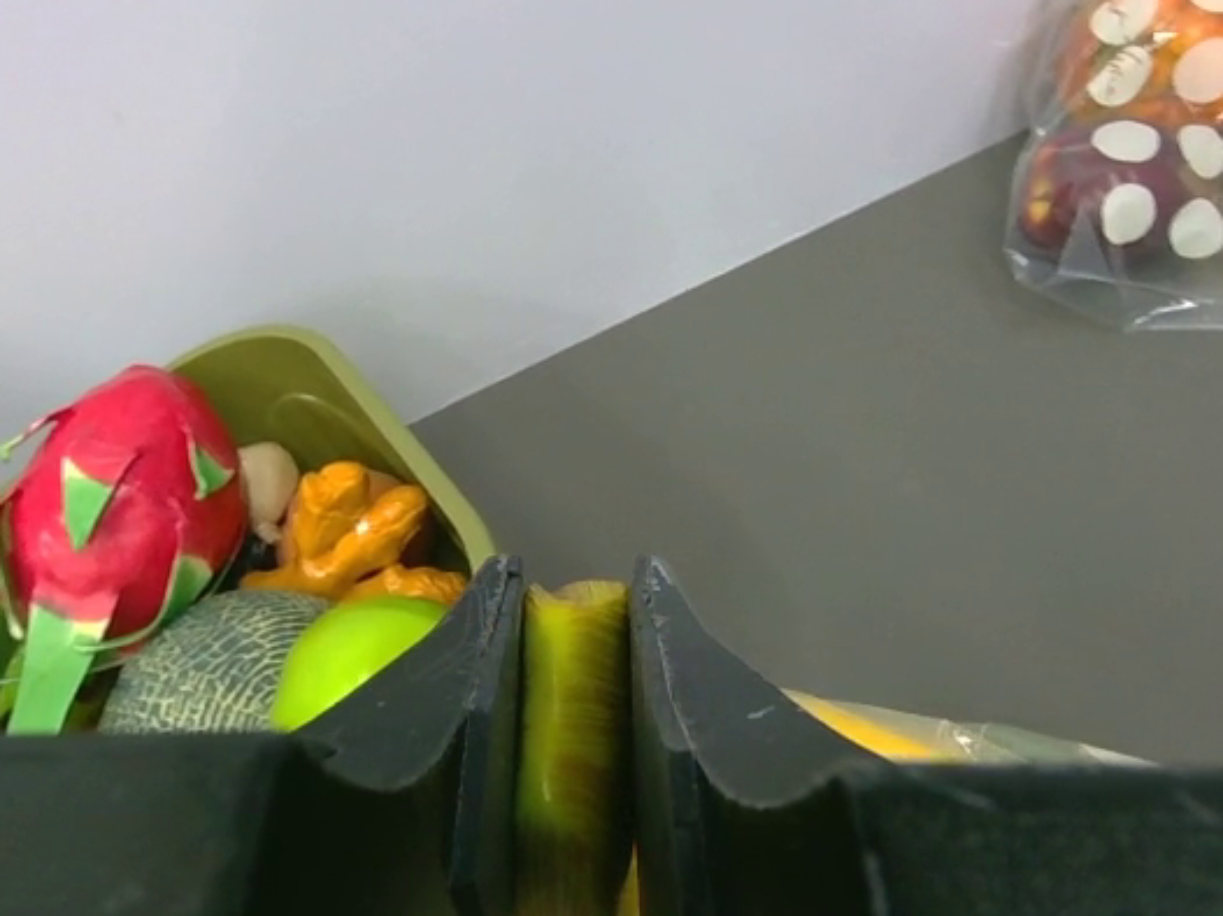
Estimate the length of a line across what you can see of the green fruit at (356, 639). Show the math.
Actual size ≈ 5.8 cm
Edges: (275, 700), (413, 597)
Apparent size = √((413 − 275)² + (700 − 597)²) = 172 px
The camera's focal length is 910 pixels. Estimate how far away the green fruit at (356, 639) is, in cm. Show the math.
Depth = focal length × actual size / apparent size = 910 × 5.8 / 172 = 30.7 cm
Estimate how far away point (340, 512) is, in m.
0.404
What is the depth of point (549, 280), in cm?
55.8
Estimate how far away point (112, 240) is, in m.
0.468
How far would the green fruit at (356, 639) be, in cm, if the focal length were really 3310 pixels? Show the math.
Depth = focal length × actual size / apparent size = 3310 × 5.8 / 172 = 111.6 cm
